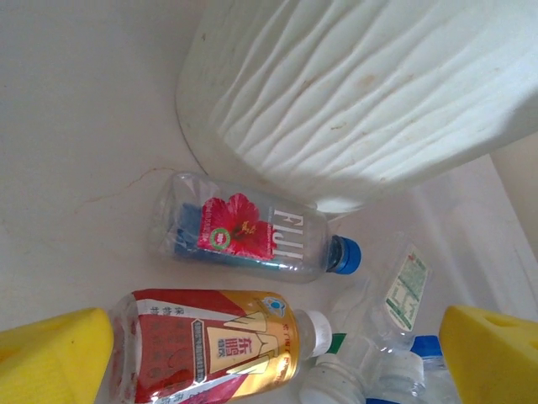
Which should a helper touch first if told to work through the objects from right to left in this photo, the green-and-white label at pixel (395,295) or the red-labelled bottle at pixel (210,345)?
(A) the green-and-white label
(B) the red-labelled bottle
A
A vertical partition drawn in the image halfway between the red-labelled bottle at pixel (210,345) and the green-and-white label at pixel (395,295) splits the picture in two. Which part holds the red-labelled bottle at pixel (210,345): left or right?
(A) left
(B) right
A
